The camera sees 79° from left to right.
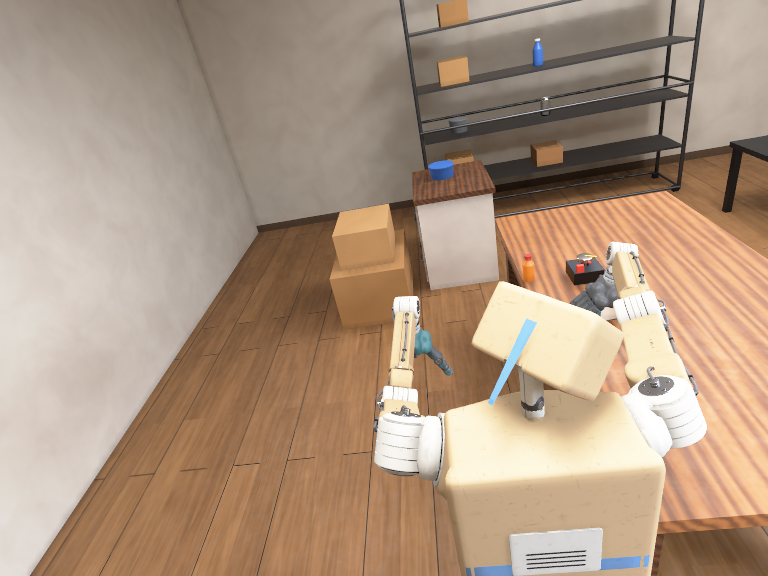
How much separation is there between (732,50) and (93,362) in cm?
622.7

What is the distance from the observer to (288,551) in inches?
83.28

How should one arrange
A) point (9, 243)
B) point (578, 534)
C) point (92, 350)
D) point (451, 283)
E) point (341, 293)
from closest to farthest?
point (578, 534), point (9, 243), point (92, 350), point (341, 293), point (451, 283)

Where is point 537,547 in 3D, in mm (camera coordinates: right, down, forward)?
(257, 434, 778)

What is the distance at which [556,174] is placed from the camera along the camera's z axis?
17.467ft

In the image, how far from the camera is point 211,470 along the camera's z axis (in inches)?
103.07

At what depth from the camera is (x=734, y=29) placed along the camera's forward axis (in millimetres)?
4543

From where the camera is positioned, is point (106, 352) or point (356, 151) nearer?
point (106, 352)

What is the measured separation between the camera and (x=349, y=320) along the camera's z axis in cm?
354.2

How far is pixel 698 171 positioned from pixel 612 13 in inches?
72.24

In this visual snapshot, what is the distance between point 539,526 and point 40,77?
3.48 m

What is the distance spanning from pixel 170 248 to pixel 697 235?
12.019ft

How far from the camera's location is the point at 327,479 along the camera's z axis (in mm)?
2415

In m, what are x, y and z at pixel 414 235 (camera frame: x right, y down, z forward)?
(0.318, -0.547, 4.848)

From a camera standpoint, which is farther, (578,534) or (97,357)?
(97,357)

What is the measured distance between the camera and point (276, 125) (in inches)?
203.24

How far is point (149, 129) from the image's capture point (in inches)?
150.07

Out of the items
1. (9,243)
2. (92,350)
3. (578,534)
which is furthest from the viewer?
(92,350)

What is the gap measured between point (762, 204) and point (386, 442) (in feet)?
15.26

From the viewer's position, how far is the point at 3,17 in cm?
258.0

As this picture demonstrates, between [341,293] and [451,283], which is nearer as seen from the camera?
[341,293]

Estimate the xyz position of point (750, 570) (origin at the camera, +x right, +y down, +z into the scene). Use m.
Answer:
(1.346, 1.038, 1.709)

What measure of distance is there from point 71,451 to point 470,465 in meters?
2.73
